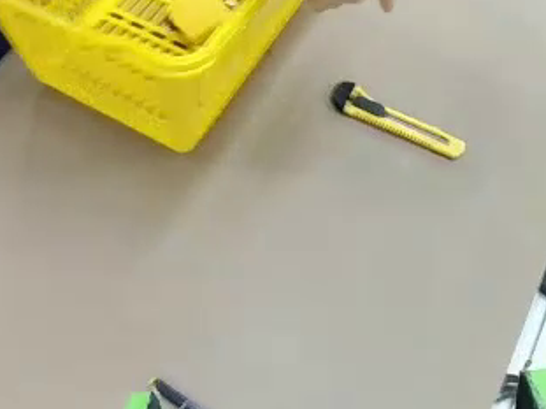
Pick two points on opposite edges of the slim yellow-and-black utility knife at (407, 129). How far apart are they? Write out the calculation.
Real span ~ 14.3 cm
Endpoints: (332, 89), (457, 156)
Span in the image = sqrt((457 - 332)**2 + (156 - 89)**2) = 142 px
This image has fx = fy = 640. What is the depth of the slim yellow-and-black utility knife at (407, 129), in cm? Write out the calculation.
Distance from the camera = focal length * real span / span in the image = 640 * 14.3 / 142 = 64.5 cm
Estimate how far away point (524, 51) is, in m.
0.708
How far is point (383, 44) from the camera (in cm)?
68.4
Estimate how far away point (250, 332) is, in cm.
53.2
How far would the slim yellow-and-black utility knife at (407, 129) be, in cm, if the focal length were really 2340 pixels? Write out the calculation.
Distance from the camera = focal length * real span / span in the image = 2340 * 14.3 / 142 = 235.6 cm
